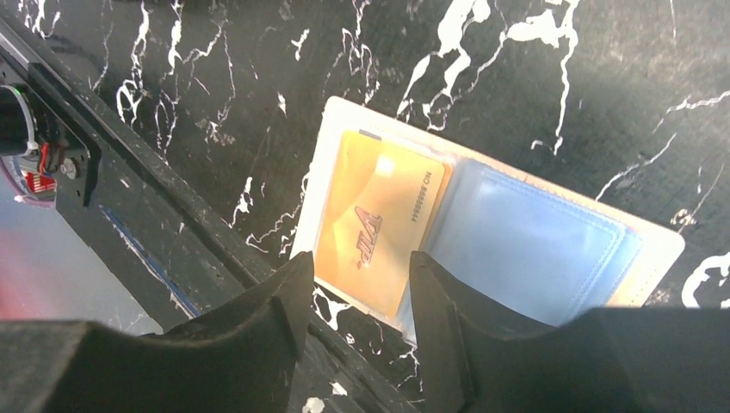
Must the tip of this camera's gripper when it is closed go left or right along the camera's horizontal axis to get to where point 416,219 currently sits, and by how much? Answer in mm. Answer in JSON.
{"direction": "right", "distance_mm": 31}

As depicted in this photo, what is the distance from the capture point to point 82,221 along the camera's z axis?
0.366 metres

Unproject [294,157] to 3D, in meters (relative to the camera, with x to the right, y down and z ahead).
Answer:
(-0.040, -0.030, 0.213)

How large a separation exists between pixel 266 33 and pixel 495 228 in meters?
0.157

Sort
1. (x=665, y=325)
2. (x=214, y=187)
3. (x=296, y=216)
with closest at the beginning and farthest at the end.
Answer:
(x=665, y=325), (x=296, y=216), (x=214, y=187)

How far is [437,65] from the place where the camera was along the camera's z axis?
6.36 inches

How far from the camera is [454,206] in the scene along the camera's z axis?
166mm

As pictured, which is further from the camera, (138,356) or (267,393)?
(267,393)

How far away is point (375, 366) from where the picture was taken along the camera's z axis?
8.75 inches

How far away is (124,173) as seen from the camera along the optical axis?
31.4 cm

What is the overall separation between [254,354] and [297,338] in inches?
1.66

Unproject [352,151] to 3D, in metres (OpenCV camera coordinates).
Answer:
(-0.006, -0.029, 0.182)

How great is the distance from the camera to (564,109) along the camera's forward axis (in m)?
0.142

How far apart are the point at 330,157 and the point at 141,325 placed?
29.1 cm

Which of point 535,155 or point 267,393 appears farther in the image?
point 535,155

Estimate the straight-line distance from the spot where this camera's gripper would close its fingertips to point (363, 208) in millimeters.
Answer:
43

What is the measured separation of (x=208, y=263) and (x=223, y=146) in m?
0.097

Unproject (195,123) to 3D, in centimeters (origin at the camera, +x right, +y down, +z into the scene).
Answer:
(-11.4, -5.8, 24.9)

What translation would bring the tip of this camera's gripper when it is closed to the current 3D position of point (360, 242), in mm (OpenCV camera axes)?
(5, -1, 44)

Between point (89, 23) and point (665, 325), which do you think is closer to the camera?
point (665, 325)

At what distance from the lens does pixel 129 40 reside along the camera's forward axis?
10.34 inches

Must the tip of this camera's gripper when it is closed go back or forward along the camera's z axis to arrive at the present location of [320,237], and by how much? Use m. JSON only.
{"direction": "forward", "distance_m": 0.057}

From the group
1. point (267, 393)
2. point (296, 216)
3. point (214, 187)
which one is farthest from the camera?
point (214, 187)

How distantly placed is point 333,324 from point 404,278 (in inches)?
2.74

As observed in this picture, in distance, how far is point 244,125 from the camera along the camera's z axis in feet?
0.745

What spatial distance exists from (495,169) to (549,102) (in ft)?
0.106

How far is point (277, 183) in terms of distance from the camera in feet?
0.737
